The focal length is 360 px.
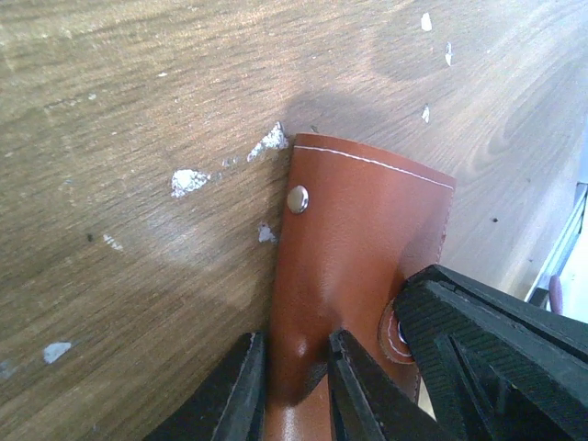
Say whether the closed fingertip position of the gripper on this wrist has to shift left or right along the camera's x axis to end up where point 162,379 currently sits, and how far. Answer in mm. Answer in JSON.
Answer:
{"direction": "left", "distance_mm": 30}

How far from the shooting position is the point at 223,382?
6.6 cm

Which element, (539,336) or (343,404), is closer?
(343,404)

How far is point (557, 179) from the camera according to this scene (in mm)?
341

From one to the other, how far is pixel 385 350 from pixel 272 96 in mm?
82

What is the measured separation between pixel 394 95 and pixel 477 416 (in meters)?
0.107

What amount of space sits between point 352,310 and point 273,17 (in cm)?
7.4

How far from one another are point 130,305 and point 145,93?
41 millimetres

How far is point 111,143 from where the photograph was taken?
0.063 metres

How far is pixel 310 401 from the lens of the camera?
0.309 feet

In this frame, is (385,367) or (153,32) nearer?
(153,32)

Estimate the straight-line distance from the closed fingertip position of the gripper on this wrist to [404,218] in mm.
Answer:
49

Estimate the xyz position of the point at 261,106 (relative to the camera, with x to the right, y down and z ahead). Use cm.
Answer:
(-0.7, -2.7, 8.3)

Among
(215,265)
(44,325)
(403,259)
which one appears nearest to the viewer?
(44,325)

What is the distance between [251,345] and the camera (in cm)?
8.5

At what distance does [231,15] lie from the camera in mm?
74

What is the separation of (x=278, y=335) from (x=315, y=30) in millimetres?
77

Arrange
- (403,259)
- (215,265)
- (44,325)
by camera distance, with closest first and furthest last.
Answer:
1. (44,325)
2. (215,265)
3. (403,259)

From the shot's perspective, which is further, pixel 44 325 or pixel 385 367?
pixel 385 367

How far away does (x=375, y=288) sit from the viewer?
102 mm

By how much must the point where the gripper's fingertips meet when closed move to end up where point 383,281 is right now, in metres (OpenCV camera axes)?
(0.025, -0.018, 0.009)

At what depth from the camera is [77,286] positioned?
6.3 centimetres

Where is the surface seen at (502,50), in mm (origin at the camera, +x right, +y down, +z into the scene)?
(105, -87, 179)

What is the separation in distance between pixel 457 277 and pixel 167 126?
0.294ft

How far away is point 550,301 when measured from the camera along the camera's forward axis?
381 mm

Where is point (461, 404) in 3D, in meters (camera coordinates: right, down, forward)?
(0.051, 0.054, 0.107)

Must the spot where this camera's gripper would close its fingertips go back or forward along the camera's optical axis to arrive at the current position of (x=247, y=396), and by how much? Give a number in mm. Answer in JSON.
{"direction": "back", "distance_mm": 21}
